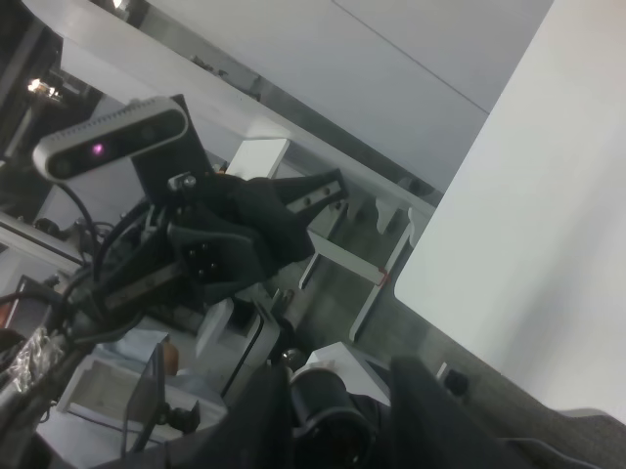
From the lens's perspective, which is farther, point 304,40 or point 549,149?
point 304,40

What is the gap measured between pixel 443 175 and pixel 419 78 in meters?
0.48

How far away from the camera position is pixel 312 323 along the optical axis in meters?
3.00

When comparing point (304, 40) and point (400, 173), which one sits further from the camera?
point (400, 173)

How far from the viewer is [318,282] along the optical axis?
320.2 cm

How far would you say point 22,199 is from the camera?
3.66 m

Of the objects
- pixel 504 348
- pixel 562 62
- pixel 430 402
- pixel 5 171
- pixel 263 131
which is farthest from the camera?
pixel 5 171

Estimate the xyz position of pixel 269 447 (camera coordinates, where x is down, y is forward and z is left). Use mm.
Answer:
(32, 90, 7)

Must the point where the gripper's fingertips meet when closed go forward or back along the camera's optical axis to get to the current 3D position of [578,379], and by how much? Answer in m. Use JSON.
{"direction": "forward", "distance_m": 0.405}

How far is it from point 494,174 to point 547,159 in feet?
0.30

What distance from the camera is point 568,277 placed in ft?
1.95

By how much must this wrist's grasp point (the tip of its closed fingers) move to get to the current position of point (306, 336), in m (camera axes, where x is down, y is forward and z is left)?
(0.475, 2.852, 0.045)

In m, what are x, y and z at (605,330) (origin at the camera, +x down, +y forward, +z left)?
(0.084, 0.527, -0.255)

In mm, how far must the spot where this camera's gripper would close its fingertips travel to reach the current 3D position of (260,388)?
21

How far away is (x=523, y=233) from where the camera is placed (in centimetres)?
68.8

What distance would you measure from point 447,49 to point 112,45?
3.964 ft

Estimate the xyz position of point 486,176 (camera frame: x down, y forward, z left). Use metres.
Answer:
(-0.081, 0.817, -0.234)

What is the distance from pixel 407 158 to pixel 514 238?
1508 mm

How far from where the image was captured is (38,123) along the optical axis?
12.296 ft

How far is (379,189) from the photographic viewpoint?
2383mm

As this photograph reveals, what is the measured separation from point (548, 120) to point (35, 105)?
3655 millimetres

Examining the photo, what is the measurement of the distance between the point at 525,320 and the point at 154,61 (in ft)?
6.16

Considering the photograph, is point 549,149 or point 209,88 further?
point 209,88

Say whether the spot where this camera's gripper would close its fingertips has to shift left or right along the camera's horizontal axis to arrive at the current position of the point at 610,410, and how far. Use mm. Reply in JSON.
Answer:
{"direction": "right", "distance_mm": 234}

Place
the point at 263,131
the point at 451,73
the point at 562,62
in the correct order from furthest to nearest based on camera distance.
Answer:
the point at 263,131
the point at 451,73
the point at 562,62

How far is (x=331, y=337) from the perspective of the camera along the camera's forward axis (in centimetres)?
274.2

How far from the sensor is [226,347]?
2.63 metres
